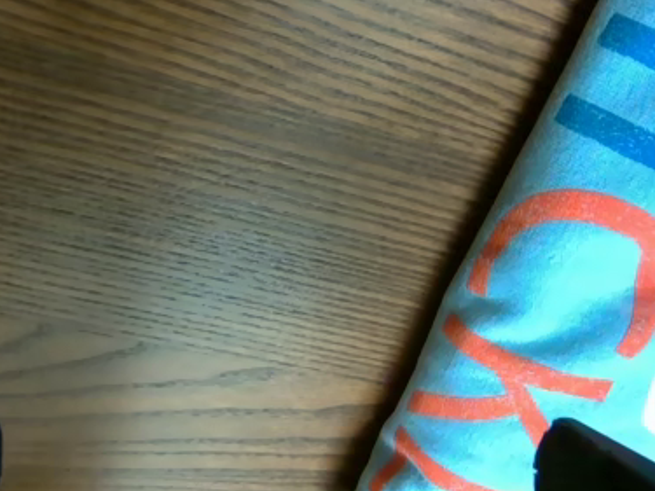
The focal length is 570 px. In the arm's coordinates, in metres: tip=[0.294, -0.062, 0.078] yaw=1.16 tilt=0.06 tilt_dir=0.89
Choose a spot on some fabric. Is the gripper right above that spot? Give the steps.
Fabric: pixel (633, 318)
Going straight down, the gripper lands at: (254, 217)
Gap right in the picture ≈ 0.115 m
Gap up in the picture ≈ -0.025 m
Picture right, in the arm's axes = (cos(yaw), sin(yaw)) = (cos(1.16), sin(1.16)) = (0.399, 0.917)
Picture up, in the arm's axes = (-sin(yaw), cos(yaw)) = (-0.917, 0.399)
Move = gap right · picture right + gap up · picture up = 0.115 · (0.399, 0.917) + (-0.025) · (-0.917, 0.399) = (0.069, 0.095) m
Target = tip + move = (0.294, -0.062) + (0.069, 0.095) = (0.363, 0.033) m
Length of the move = √(0.069² + 0.095²) = 0.117 m
Lined up (within 0.02 m)? 0.117 ≥ 0.02, so no
